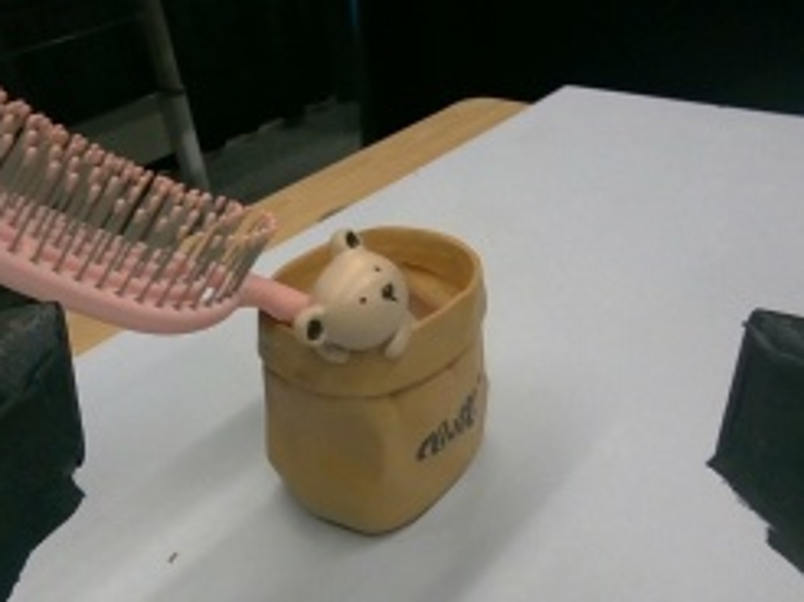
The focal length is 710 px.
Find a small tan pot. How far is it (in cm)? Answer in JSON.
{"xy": [377, 420], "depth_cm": 21.6}
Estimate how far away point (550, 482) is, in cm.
25.6
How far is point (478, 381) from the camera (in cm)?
24.5
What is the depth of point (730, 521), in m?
0.234
